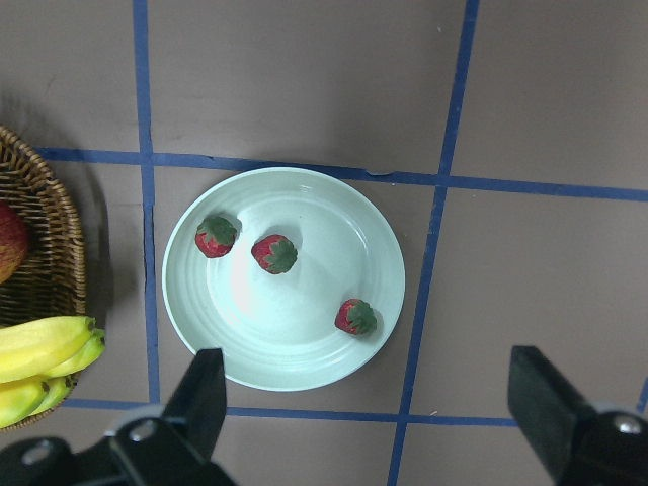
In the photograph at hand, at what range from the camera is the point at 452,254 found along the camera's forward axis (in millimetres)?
410

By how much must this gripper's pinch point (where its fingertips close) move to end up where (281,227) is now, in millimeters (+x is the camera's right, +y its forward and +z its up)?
(-53, 230, 51)

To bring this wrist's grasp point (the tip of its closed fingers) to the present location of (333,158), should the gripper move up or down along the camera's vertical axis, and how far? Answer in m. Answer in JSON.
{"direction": "up", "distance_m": 0.105}

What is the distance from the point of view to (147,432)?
9.8 cm

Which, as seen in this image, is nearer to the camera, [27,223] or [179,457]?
[179,457]

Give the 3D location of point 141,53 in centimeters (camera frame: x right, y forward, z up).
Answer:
(-14.0, 34.7, 13.9)

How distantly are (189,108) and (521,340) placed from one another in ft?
1.16

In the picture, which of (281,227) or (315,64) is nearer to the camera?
(315,64)

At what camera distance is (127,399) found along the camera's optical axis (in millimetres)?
444

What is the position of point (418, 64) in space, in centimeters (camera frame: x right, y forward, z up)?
(6.5, 35.7, 13.4)

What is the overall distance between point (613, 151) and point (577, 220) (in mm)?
62

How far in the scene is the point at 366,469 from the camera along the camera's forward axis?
48.3cm

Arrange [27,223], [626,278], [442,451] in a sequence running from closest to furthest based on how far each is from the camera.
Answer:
[27,223], [626,278], [442,451]

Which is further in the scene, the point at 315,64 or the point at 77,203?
the point at 77,203

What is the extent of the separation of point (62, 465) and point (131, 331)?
1.160 ft

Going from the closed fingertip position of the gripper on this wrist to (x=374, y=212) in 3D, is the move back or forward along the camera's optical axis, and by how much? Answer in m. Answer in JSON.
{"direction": "forward", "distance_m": 0.209}

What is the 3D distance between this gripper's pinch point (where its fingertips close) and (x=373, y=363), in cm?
29.4

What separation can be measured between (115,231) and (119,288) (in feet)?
0.17

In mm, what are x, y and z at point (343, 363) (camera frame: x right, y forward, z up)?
(10, 419, -108)

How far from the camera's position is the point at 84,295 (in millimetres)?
368

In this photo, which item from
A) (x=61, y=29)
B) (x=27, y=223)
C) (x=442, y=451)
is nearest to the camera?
(x=61, y=29)

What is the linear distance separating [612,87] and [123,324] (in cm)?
45.0

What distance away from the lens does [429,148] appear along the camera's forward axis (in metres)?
0.38

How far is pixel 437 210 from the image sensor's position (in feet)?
1.30

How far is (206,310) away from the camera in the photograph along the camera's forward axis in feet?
1.33

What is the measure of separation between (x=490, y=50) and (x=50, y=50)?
12.80 inches

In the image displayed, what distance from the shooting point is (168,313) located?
15.19 inches
